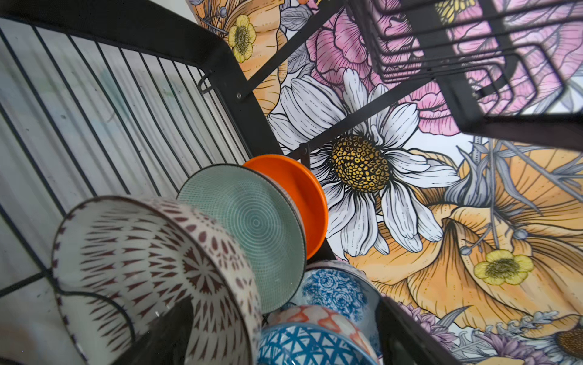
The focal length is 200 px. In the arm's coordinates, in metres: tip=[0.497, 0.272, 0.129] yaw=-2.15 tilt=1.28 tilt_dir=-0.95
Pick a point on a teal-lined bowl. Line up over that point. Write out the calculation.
Teal-lined bowl: pixel (249, 227)
Going straight down, the gripper lands at: (165, 329)
Offset right in the image ~ 0.028 m
Offset up in the image ~ 0.072 m
Image right, in the arm's axes = (cos(yaw), sin(yaw)) = (cos(-2.15), sin(-2.15)) = (-0.547, -0.837)
Image up, in the arm's axes = (-sin(yaw), cos(yaw)) = (0.837, -0.547)
Move = offset right * image right + offset up * image up = 0.028 * (-0.547, -0.837) + 0.072 * (0.837, -0.547) = (0.045, -0.063) m
Goal = tip + move = (0.497, 0.272) + (0.045, -0.063) = (0.542, 0.209) m
Distance to move = sqrt(0.045**2 + (-0.063)**2) = 0.077 m
Lined up before moving (within 0.02 m)? 0.077 >= 0.02, so no
